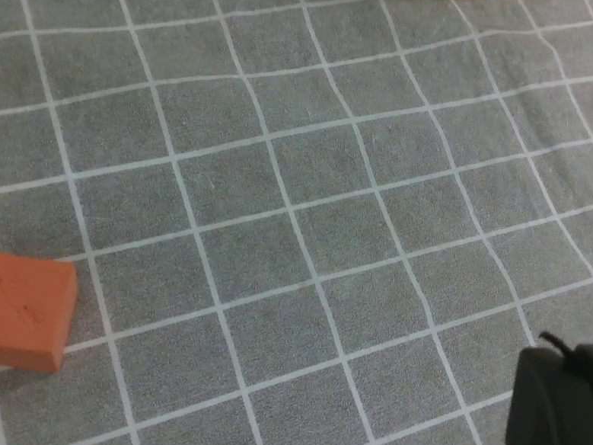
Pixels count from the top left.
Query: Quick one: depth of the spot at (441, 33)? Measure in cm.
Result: 42.0 cm
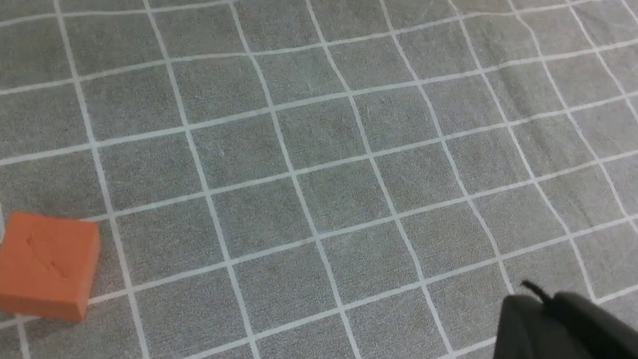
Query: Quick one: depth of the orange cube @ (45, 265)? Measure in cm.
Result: 25.5 cm
